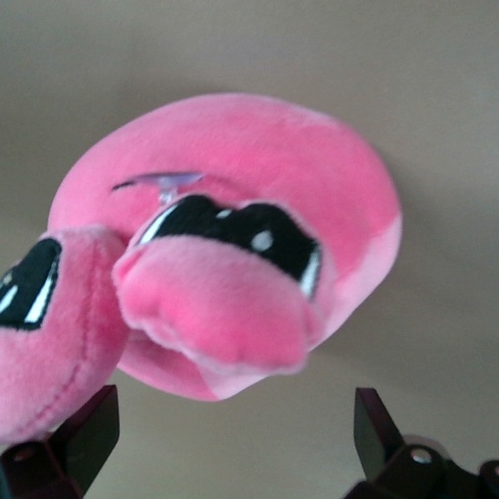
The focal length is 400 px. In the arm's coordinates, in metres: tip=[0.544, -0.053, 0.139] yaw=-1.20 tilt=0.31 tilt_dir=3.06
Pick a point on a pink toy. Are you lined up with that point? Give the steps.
Pink toy: at (221, 231)
Spot straight below the gripper: (245, 381)
Error right in the picture ≈ 0.000 m
Error up in the picture ≈ 0.076 m
Picture right, in the arm's axes = (cos(yaw), sin(yaw)) = (cos(-1.20), sin(-1.20)) = (0.362, -0.932)
Picture up, in the arm's axes = (-sin(yaw), cos(yaw)) = (0.932, 0.362)
Move = error right * picture right + error up * picture up = 0.000 * (0.362, -0.932) + 0.076 * (0.932, 0.362) = (0.071, 0.028) m
Target = tip + move = (0.544, -0.053) + (0.071, 0.028) = (0.615, -0.025) m
Distance to move = sqrt(0.071^2 + 0.028^2) = 0.076 m
Lined up (within 0.02 m)? 0.076 >= 0.02, so no
